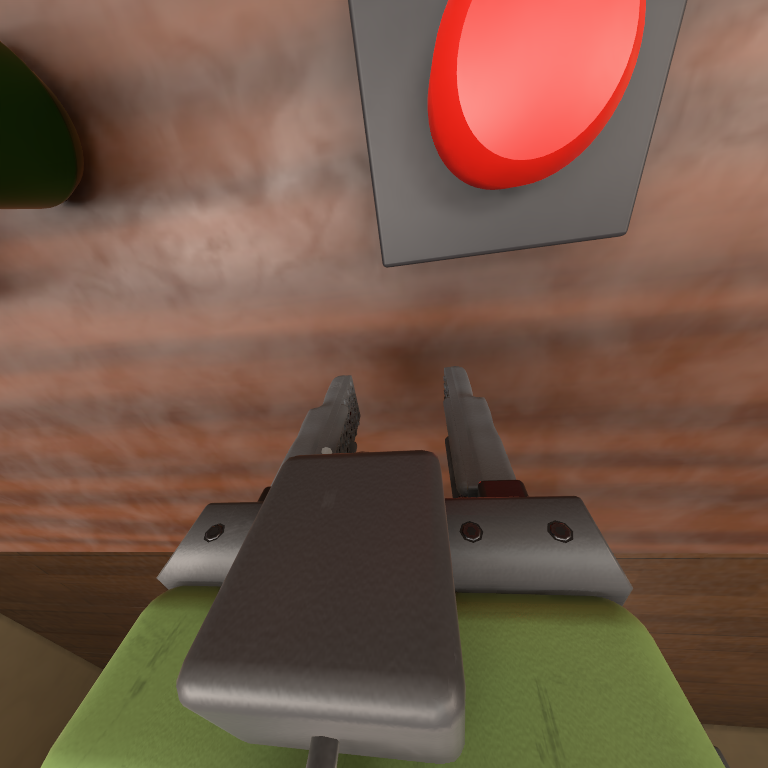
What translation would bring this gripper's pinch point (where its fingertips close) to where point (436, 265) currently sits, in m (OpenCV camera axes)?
(0.021, -0.071, 0.004)

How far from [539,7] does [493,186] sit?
3.7cm

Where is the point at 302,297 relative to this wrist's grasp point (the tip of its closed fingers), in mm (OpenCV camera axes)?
(-58, -58, 19)

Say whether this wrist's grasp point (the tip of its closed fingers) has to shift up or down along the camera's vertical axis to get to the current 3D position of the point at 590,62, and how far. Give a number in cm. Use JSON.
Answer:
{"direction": "up", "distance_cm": 8.4}

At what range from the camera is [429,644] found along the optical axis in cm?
3.0

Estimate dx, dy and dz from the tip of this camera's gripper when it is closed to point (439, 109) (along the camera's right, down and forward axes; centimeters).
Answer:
(0.8, -8.4, -7.4)

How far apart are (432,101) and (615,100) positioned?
49 millimetres

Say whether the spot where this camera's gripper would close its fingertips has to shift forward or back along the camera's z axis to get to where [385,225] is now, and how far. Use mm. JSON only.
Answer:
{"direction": "back", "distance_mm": 37}

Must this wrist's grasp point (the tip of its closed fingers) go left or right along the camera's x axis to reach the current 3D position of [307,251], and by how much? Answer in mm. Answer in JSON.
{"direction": "left", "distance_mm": 52}

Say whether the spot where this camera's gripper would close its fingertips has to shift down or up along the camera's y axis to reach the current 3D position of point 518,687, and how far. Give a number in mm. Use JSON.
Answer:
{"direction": "down", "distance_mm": 38}

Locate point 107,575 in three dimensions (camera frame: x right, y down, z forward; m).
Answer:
(-2.025, 1.402, 2.123)

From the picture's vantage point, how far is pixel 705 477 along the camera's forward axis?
0.747 ft

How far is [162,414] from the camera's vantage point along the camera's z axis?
0.237 metres

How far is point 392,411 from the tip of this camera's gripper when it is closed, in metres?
0.062

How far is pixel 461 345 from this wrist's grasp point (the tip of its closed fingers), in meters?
0.058

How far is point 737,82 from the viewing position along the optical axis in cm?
11.7

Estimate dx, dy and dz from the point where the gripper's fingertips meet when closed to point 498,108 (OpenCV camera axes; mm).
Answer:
(22, -78, -81)

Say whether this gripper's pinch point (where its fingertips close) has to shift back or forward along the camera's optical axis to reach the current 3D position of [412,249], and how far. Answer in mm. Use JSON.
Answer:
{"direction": "back", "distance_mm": 33}

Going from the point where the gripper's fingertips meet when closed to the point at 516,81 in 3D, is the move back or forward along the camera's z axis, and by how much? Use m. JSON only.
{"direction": "back", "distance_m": 0.085}
